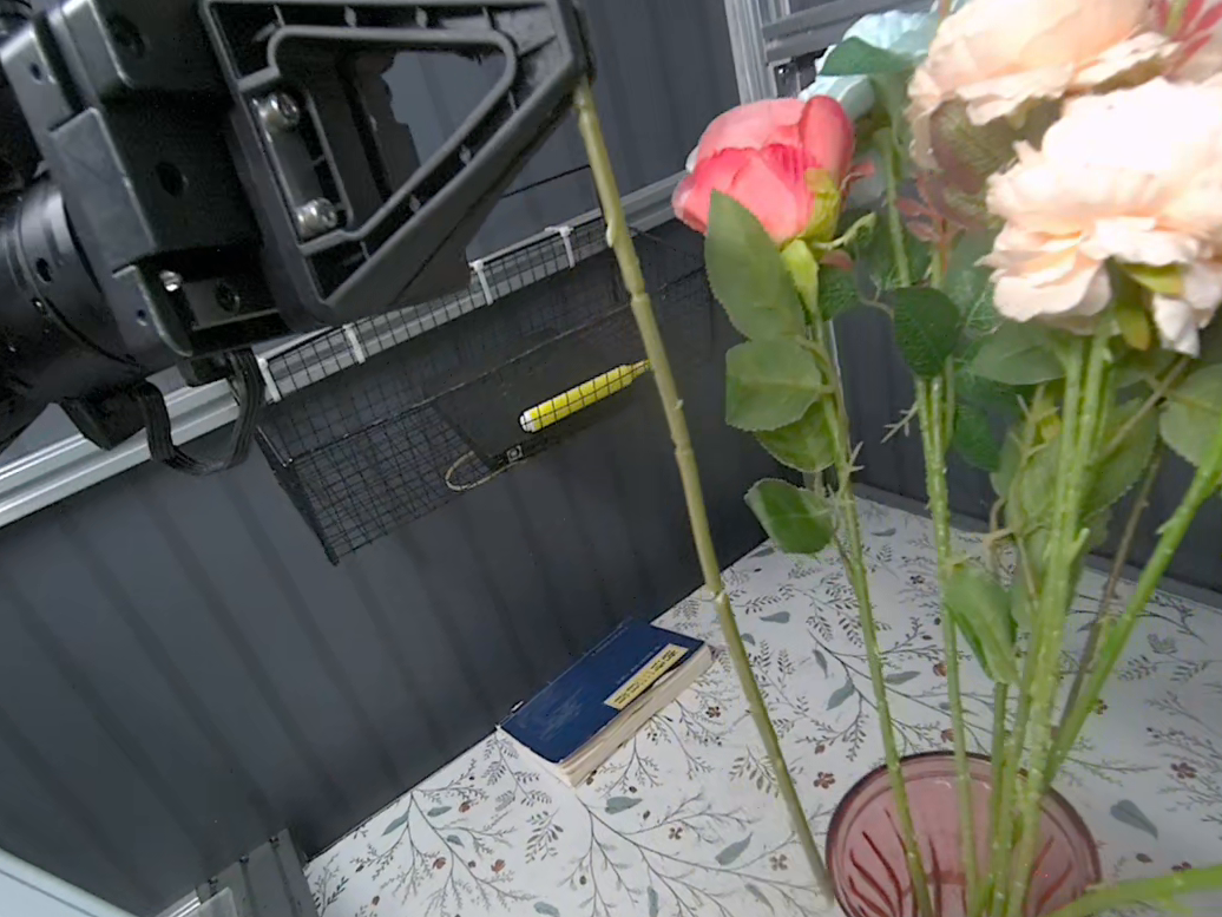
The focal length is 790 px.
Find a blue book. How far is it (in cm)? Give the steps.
Position in the image: (636, 672)
Endpoints: (537, 756), (674, 631)
Size in the image = √((674 - 537)² + (756 - 631)²) = 185 px
Actual size ≈ 18.1 cm
Distance from the camera = focal length × actual size / size in the image = 790 × 18.1 / 185 = 77.3 cm
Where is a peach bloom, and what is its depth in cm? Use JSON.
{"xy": [1155, 179], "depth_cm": 20.1}
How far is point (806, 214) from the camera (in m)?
0.322
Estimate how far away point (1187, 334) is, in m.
0.218
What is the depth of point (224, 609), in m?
0.687
